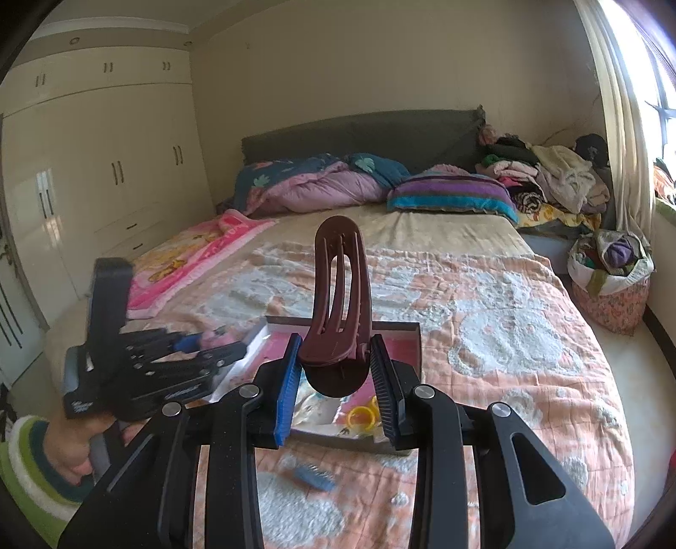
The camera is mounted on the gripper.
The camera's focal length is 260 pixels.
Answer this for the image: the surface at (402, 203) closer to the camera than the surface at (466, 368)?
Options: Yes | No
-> No
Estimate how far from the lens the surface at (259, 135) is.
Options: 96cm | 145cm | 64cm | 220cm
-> 220cm
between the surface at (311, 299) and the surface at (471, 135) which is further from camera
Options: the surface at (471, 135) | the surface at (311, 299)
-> the surface at (471, 135)
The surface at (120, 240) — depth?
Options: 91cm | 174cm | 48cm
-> 174cm
